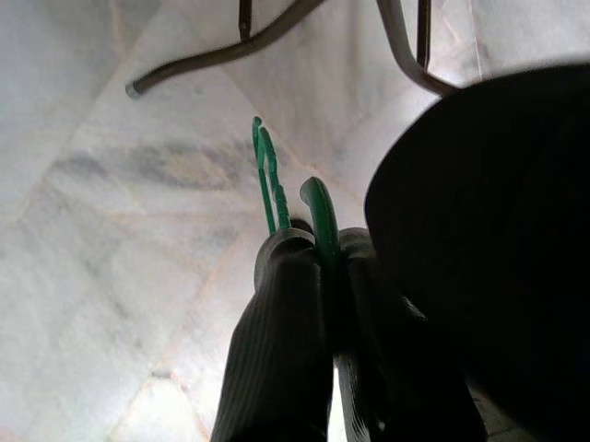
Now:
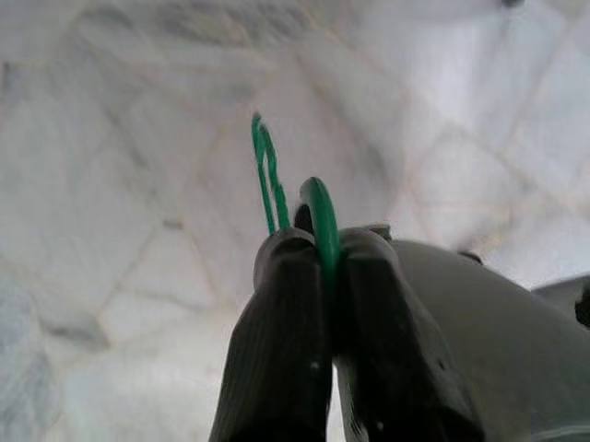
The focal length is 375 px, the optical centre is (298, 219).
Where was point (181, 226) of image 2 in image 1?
[169, 376]
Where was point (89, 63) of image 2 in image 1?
[65, 215]
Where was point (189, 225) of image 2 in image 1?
[177, 374]
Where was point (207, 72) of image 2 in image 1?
[188, 218]
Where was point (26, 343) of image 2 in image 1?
out of view
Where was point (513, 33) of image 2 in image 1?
hidden
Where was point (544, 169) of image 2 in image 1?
hidden
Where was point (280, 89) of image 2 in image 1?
[264, 231]
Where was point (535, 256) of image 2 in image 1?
hidden
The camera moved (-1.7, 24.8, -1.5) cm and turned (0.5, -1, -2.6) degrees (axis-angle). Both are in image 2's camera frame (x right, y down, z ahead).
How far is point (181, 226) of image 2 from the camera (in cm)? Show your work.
Same point in image 1: (169, 376)
Lens distortion: small
With the camera's turn undone = (169, 376) rotated by (-0.5, 1, 2.6) degrees = (169, 373)
Disparity in y = 373 − 226 = 147 px
Pixels from centre = 373 − 219 = 154 px
Depth = (focal length × move down − pixels from centre × move ahead) ÷ disparity = (375 × 24.8 − 154 × (-1.5)) ÷ 147 = (9300 − (-231)) ÷ 147 = 9531 ÷ 147 = 64.8 cm
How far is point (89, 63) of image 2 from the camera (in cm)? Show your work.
Same point in image 1: (65, 215)
Lens distortion: small
With the camera's turn undone = (65, 215) rotated by (-0.5, 1, 2.6) degrees = (74, 208)
Disparity in y = 208 − 63 = 145 px
Pixels from centre = 208 − 219 = -11 px
Depth = (focal length × move down − pixels from centre × move ahead) ÷ disparity = (375 × 24.8 − (-11) × (-1.5)) ÷ 145 = (9300 − 16.5) ÷ 145 = 9283.5 ÷ 145 = 64.0 cm
